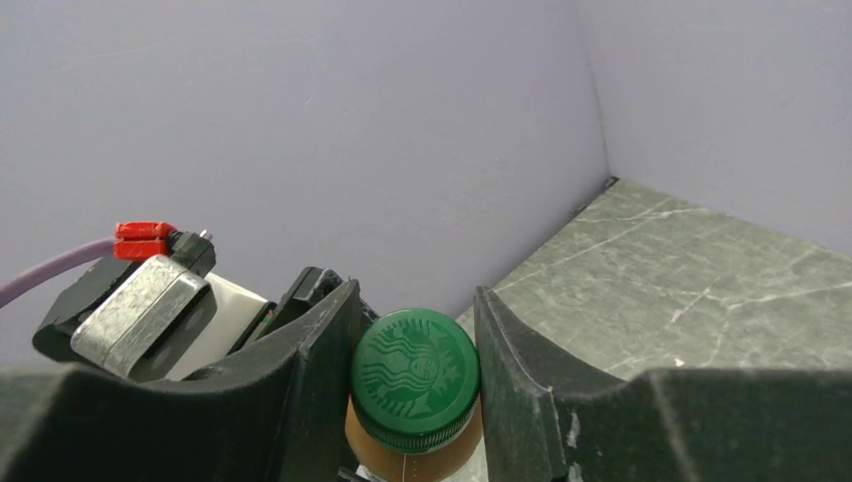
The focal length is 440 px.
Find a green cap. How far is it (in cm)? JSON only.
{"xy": [415, 360], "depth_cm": 12.3}
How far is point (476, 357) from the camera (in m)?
0.13
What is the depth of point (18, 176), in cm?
46.2
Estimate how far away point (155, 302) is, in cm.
16.0
